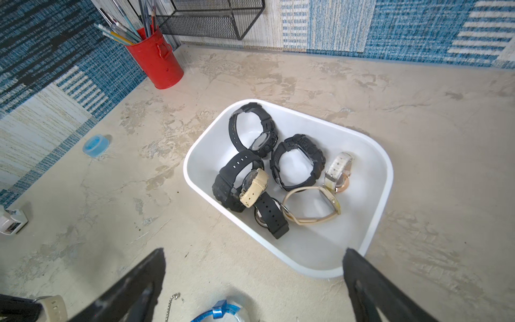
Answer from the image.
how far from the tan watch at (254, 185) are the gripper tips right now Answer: approximately 5.2 inches
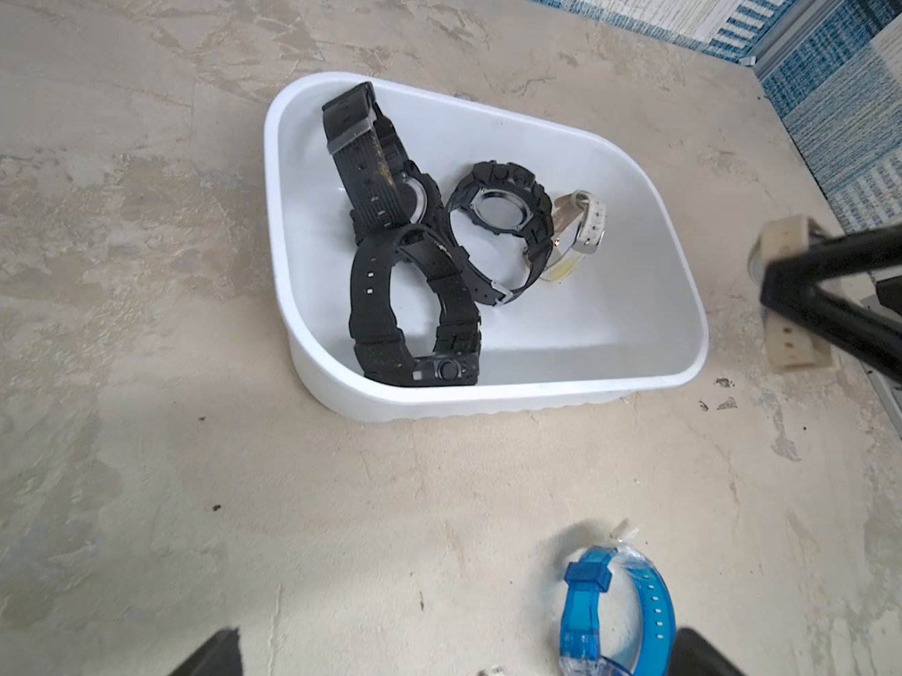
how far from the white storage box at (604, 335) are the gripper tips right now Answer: approximately 10.4 inches
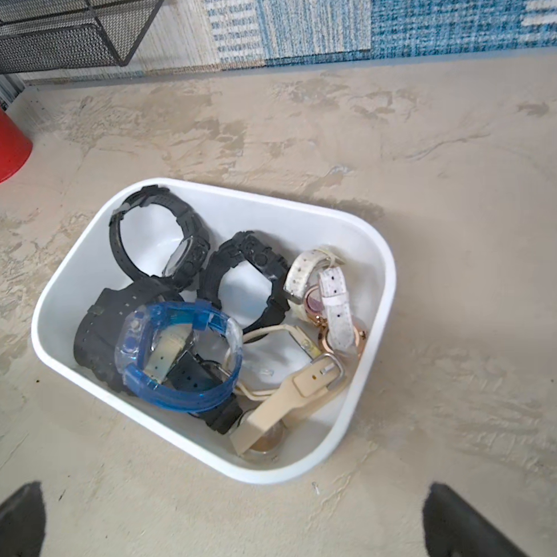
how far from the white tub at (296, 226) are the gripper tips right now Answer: approximately 8.4 inches
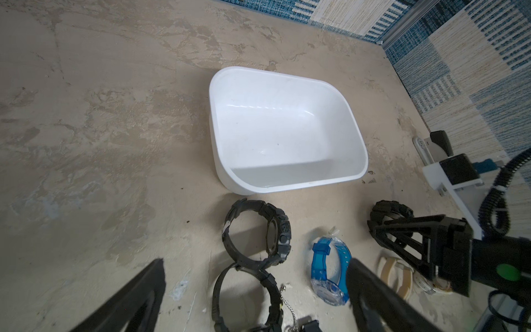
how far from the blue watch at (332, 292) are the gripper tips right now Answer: approximately 7.3 inches
